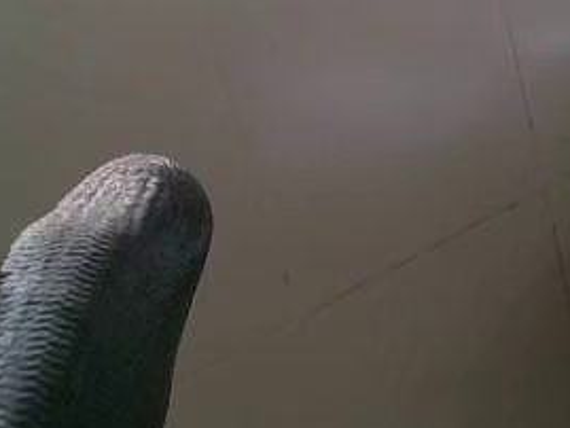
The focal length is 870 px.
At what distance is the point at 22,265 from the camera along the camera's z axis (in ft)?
0.253

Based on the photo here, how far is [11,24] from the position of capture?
15.62 inches

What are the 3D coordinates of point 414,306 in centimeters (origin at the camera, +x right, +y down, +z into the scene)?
(8.0, 5.6, 53.6)

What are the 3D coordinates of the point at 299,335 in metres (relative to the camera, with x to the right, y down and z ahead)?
(0.009, 0.068, 0.503)

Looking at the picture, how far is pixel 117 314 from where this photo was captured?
7.9cm

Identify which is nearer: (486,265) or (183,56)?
(183,56)

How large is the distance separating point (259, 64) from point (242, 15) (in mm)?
27

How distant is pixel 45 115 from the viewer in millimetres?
412

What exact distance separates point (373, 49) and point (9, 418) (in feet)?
1.425

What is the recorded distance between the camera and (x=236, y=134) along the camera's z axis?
0.456 meters

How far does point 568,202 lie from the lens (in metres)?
0.575

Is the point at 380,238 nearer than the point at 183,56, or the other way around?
the point at 183,56

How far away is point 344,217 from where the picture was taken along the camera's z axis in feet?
1.633

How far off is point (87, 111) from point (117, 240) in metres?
0.349

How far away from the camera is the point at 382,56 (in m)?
0.485

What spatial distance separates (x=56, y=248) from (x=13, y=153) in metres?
0.348

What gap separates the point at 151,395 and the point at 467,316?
48.7 centimetres

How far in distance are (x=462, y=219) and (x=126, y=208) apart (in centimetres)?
46.7

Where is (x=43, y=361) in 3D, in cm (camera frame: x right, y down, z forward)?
(-1.8, 1.1, 6.9)

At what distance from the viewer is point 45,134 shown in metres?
0.414
